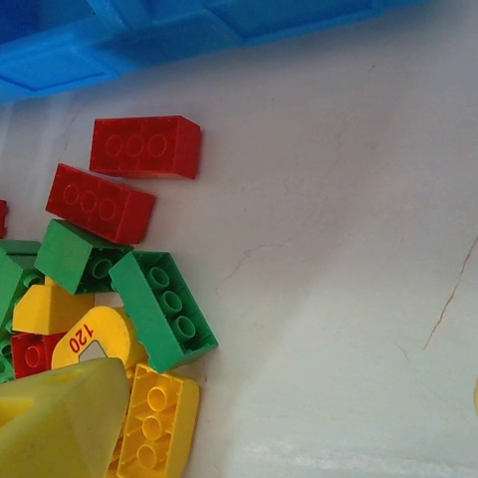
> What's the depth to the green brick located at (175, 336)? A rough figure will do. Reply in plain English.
Roughly 20 centimetres.
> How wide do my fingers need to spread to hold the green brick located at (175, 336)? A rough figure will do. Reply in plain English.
About 4 centimetres across.
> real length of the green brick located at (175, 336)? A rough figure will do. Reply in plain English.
I'd say 7 centimetres.
